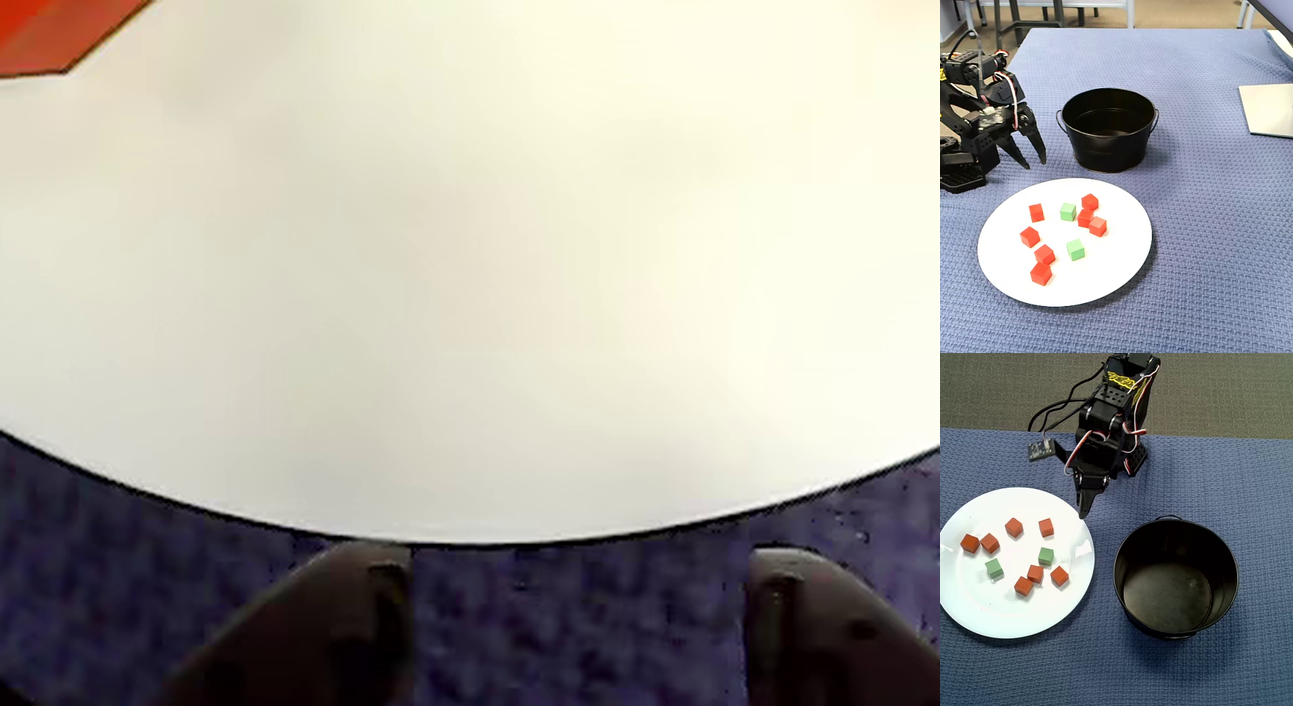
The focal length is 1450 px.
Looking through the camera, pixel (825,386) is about 14.4 cm away.
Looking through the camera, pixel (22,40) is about 15.9 cm away.
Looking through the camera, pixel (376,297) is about 16.7 cm away.
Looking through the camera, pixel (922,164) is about 14.2 cm away.
